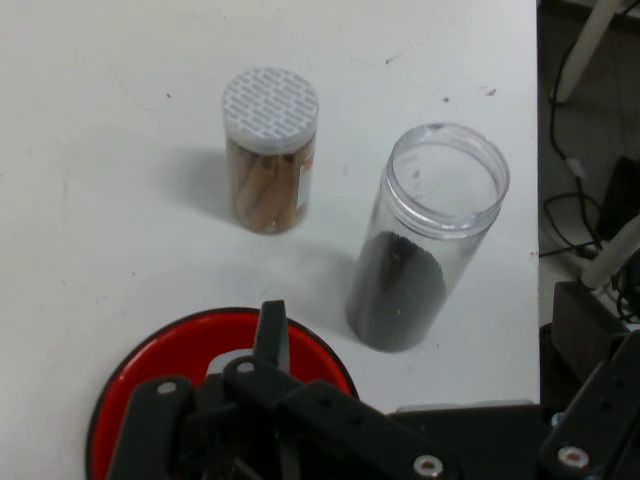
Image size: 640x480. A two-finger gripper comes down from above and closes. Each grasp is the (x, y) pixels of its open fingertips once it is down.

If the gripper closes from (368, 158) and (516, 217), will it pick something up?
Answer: Yes

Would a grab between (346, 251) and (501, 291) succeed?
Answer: No

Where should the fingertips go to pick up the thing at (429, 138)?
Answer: [[363, 175], [508, 233]]

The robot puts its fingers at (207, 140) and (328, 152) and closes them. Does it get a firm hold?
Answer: Yes

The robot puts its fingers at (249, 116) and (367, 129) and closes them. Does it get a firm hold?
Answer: No

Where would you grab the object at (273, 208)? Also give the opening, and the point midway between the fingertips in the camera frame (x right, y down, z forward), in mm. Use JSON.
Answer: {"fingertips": [[209, 130], [330, 135]], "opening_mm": 83, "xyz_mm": [-35, -74, 419]}

